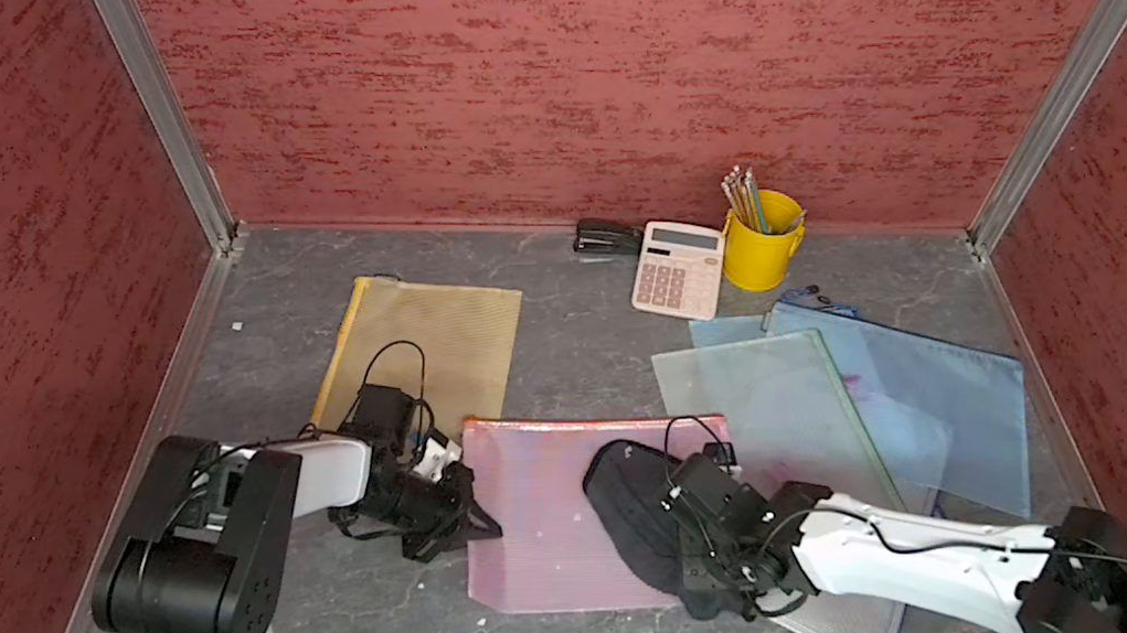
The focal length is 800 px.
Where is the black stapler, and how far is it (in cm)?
(592, 239), 119.8 cm
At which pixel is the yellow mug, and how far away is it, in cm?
(757, 261), 111.3 cm
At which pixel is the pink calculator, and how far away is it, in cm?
(680, 274), 115.3 cm
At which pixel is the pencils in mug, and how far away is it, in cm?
(740, 185), 105.5 cm
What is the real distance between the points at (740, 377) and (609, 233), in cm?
29.2
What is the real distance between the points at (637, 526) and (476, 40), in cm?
62.3
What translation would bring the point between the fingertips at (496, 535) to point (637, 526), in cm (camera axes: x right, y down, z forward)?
16.2, -1.2, -0.6
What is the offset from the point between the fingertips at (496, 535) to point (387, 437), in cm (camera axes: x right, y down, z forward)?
-9.8, -13.3, -11.8
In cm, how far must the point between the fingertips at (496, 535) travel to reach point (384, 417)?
21.2
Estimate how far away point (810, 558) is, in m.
0.599
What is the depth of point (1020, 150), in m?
1.131
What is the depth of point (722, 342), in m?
1.101
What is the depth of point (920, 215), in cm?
125.4
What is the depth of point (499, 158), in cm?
115.7
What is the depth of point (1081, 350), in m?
1.052
